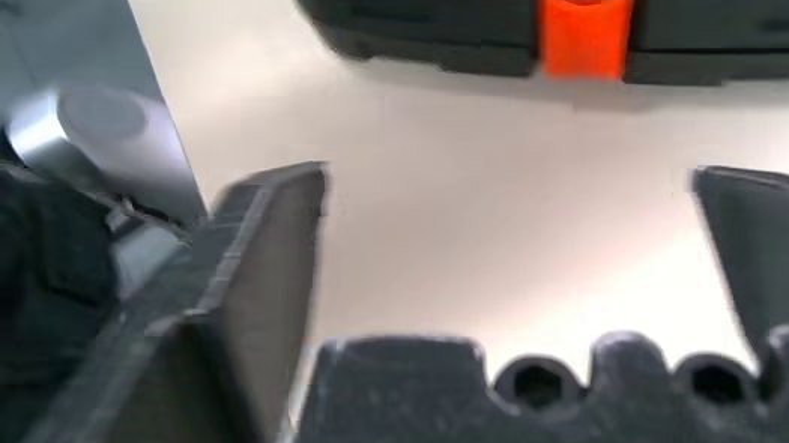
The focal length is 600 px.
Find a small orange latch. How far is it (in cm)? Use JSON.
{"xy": [586, 29], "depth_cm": 20.0}
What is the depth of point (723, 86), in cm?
21.5
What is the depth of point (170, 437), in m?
0.060
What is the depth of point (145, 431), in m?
0.057
